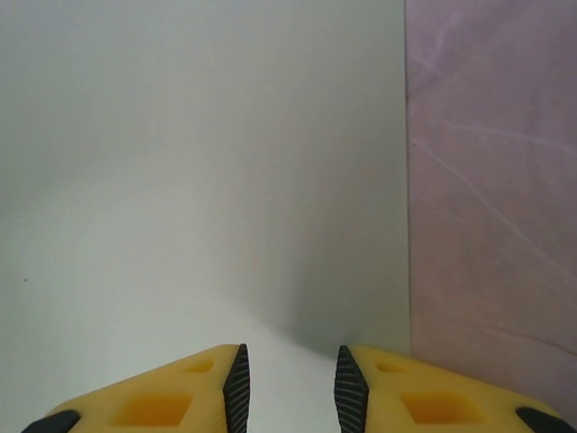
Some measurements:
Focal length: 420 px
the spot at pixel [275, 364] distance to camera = 4.2in
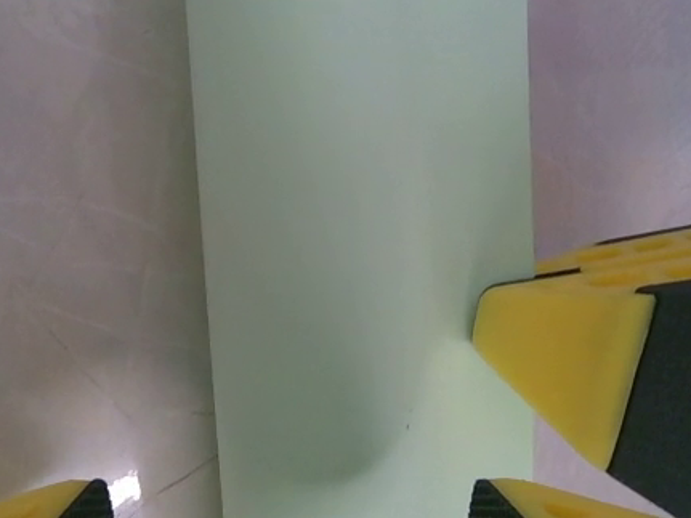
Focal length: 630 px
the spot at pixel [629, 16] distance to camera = 8.4in
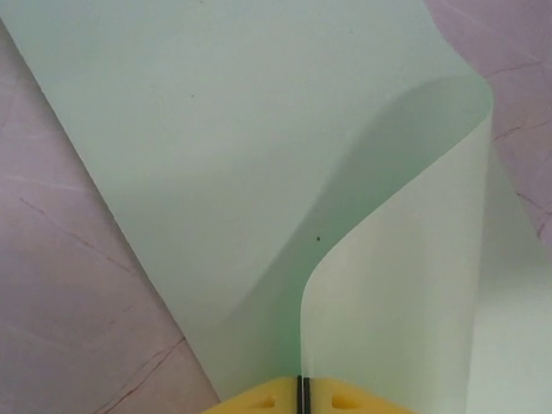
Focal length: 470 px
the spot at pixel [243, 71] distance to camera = 4.0in
